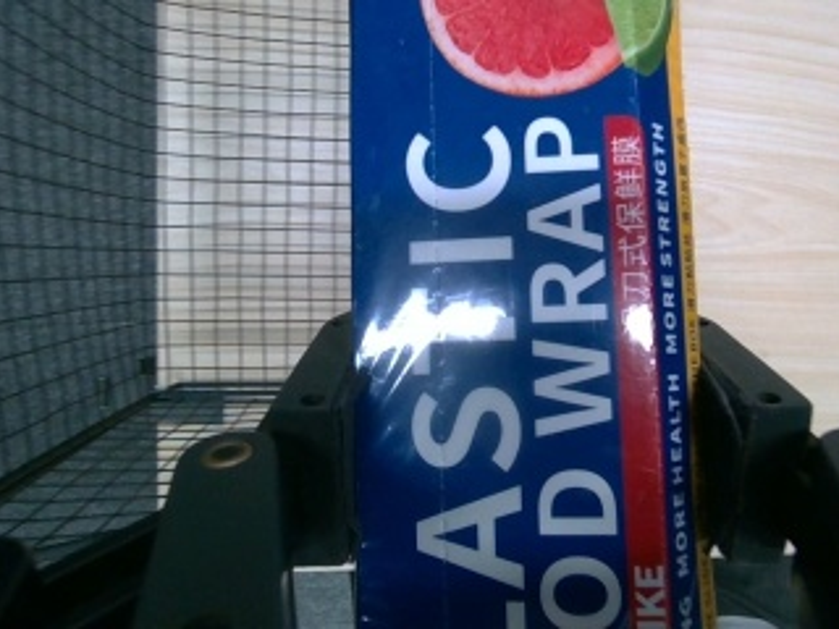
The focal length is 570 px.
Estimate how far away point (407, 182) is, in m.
0.08
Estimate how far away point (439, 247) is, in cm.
8.1
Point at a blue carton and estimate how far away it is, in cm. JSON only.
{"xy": [515, 394], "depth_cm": 7.9}
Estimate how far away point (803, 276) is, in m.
0.40
